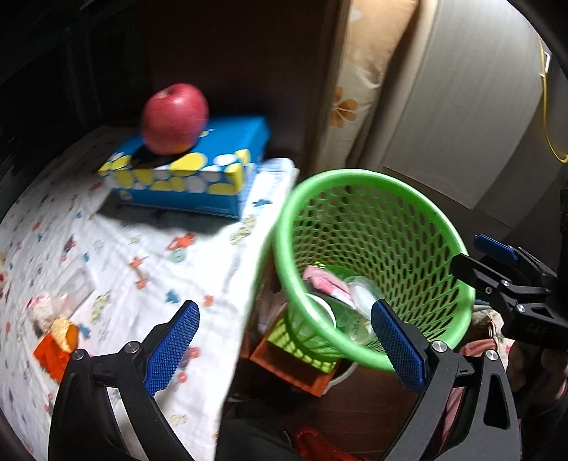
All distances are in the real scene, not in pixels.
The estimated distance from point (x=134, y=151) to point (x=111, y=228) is 12 cm.
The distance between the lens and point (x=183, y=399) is 15 cm.
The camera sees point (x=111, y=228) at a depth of 26 cm.
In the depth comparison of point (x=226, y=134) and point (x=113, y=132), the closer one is point (x=226, y=134).
